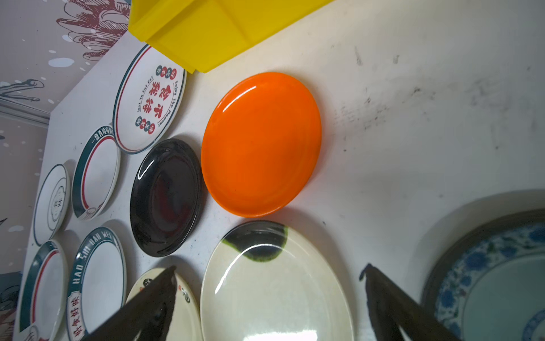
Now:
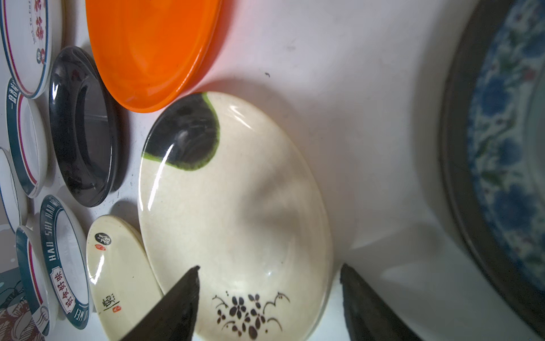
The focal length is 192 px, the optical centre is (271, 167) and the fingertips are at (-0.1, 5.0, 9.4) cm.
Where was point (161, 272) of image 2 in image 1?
[207, 335]
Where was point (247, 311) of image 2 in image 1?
out of view
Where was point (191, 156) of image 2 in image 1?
[256, 251]
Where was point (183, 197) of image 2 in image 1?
[242, 277]
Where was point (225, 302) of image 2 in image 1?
out of view
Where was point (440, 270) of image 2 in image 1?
out of view
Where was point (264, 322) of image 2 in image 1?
out of view
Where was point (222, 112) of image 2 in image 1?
[290, 238]
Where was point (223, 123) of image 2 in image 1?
[289, 244]
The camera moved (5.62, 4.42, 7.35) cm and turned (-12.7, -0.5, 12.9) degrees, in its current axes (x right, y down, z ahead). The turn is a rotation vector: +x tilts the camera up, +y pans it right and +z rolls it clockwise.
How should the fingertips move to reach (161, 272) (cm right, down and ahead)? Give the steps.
Match in image 1: (207, 335)
Lens distortion: small
With the camera's turn undone = (207, 335) rotated by (12.7, 0.5, -12.9) degrees = (247, 279)
Shift in x = 247 − 161 = 86 px
Pixels from centre = 247 − 271 = -24 px
Depth = (focal length × move right − pixels from centre × move ahead) / shift = (192 × 5.62 − (-24) × 7.35) / 86 = (1079.04 − (-176.4)) / 86 = 1255.44 / 86 = 14.6 cm
Right of the camera ≈ -8.4 cm
Down from the camera ≈ 7.5 cm
Offset = (right, down, depth) − fingertips = (-8.4, 7.5, 14.6) − (-0.1, 5.0, 9.4) = (-8.3, 2.5, 5.2) cm
If I closed now, would that point be between the fingertips? no
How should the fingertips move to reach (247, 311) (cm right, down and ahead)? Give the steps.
Match in image 1: out of view, so can't triangulate
Depth by eye ≈ 12.1 cm
Right of the camera ≈ -1.6 cm
Down from the camera ≈ 8.5 cm
Offset = (right, down, depth) − fingertips = (-1.6, 8.5, 12.1) − (-0.1, 5.0, 9.4) = (-1.5, 3.5, 2.7) cm
If I closed now, would that point be between the fingertips? no
